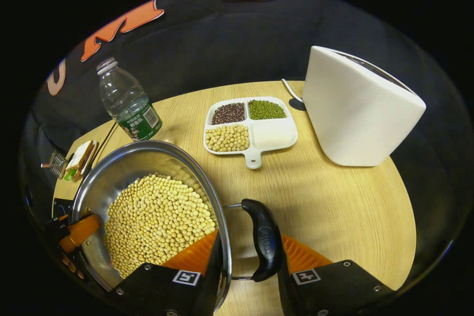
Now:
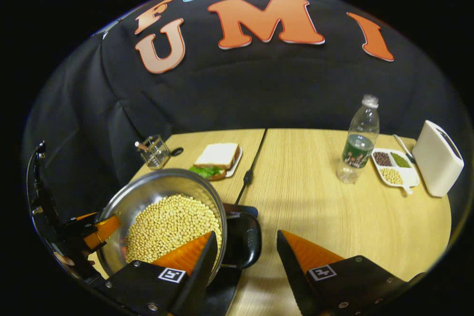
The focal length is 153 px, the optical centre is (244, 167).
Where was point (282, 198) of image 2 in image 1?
hidden
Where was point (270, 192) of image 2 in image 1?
hidden
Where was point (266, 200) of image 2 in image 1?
hidden
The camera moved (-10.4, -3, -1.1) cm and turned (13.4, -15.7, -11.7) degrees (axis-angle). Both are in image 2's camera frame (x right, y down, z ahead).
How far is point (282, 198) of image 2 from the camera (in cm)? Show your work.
Same point in image 1: hidden, so can't triangulate
Depth ≈ 25.9 cm
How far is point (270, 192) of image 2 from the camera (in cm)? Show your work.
Same point in image 1: hidden, so can't triangulate
Depth ≈ 27.7 cm
